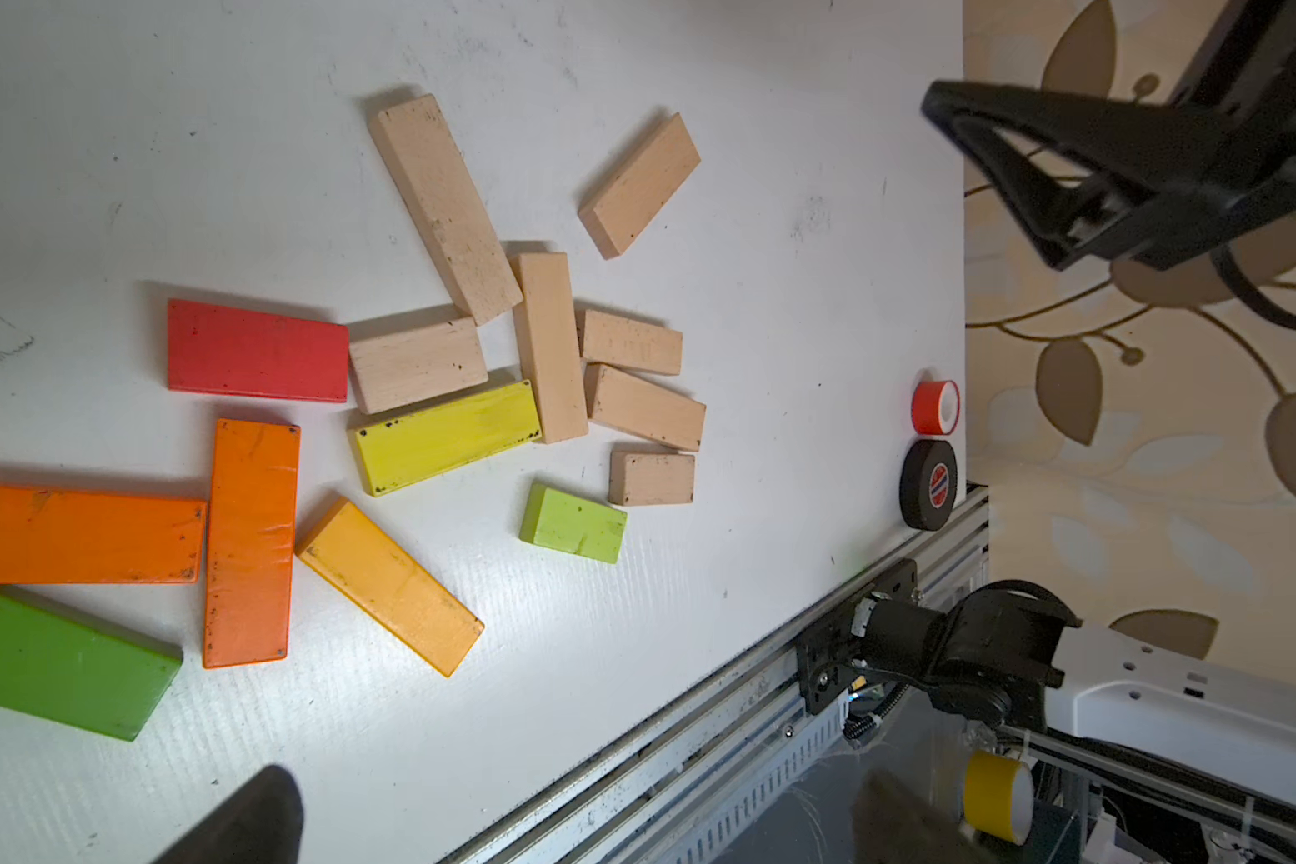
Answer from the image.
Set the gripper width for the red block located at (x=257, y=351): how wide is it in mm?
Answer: Close to 30mm.
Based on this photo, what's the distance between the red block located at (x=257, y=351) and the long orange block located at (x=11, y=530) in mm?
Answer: Roughly 90mm in a straight line.
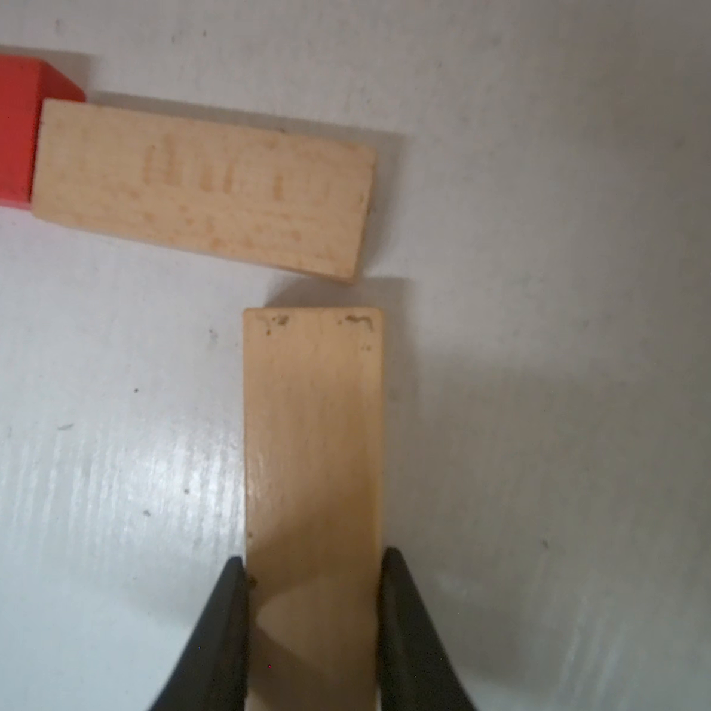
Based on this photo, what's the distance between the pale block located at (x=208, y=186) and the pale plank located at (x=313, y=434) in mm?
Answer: Roughly 53mm in a straight line.
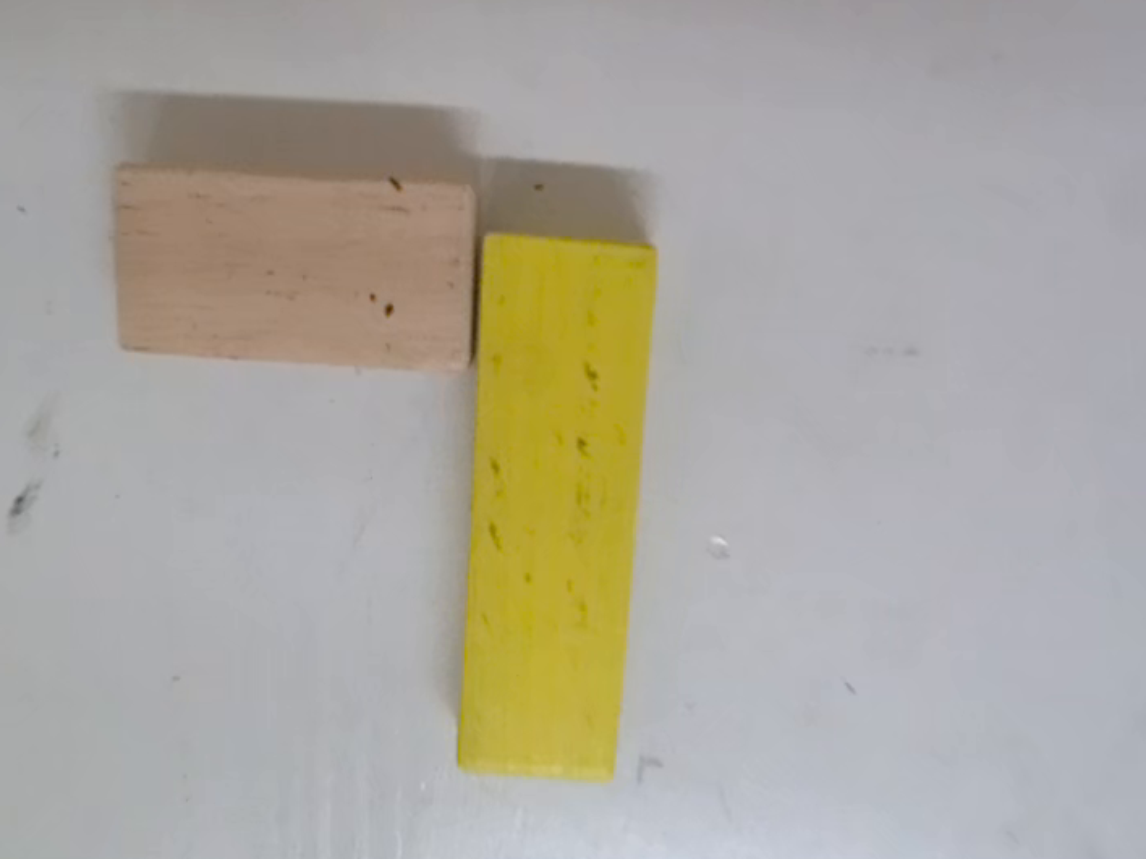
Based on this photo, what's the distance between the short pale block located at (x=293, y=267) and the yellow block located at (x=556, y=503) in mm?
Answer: Roughly 57mm in a straight line.
